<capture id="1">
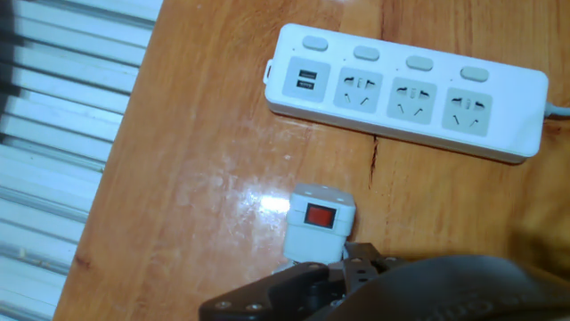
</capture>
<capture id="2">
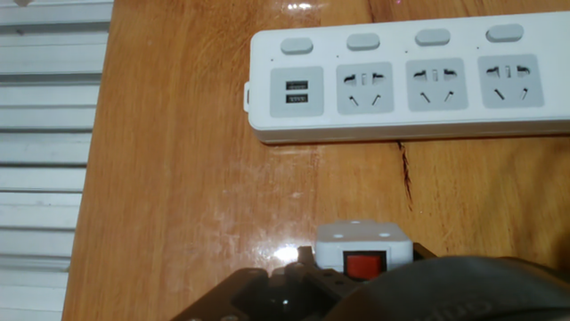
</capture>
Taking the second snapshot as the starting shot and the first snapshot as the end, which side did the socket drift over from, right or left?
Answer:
right
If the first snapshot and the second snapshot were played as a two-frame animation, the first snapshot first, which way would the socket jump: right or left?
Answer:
right
